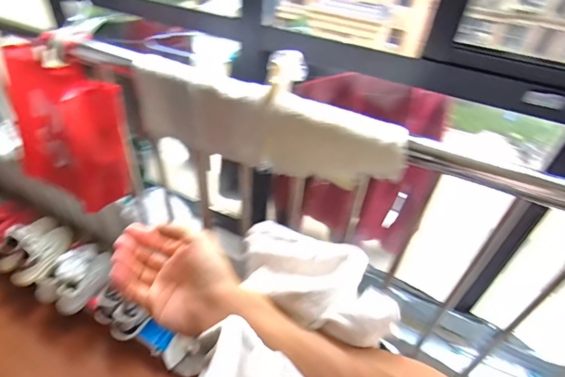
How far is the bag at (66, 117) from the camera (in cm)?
111.0
